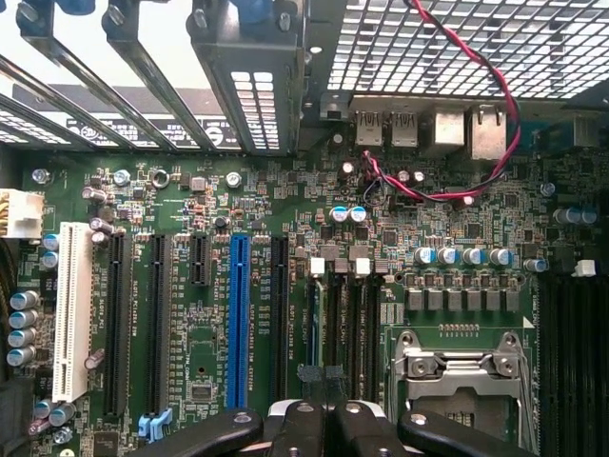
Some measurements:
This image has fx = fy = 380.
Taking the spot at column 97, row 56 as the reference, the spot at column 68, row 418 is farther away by 3.3 inches.
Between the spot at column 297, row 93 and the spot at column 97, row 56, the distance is 2.3 inches.
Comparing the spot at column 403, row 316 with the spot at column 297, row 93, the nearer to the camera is the spot at column 297, row 93.
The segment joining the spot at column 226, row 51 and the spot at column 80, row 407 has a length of 7.5 inches.
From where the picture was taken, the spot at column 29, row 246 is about 7.6 inches away.
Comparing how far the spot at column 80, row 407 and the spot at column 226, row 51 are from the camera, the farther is the spot at column 80, row 407.
